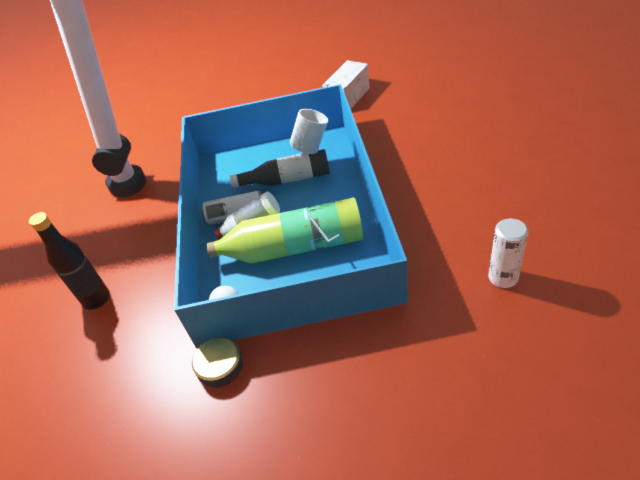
What's the depth of the box at (x=351, y=80) in this frame? Measure in metres.
around 1.40 meters
I need to know which is nearer the camera, the bottle at (x=290, y=232) or the can at (x=508, y=252).
the can
Quick one: depth of the spot at (x=430, y=113)? Measure in metres.
around 1.38 meters
Between the can at (x=508, y=252) and the bottle at (x=290, y=232), how far is it? Measure in metres.
around 0.40 meters
Which object lies further away from the lens, the spot at (x=310, y=189) or the spot at (x=253, y=332)?
the spot at (x=310, y=189)
What depth does the camera see the spot at (x=472, y=14) at? Measure in metres.
around 1.72 meters
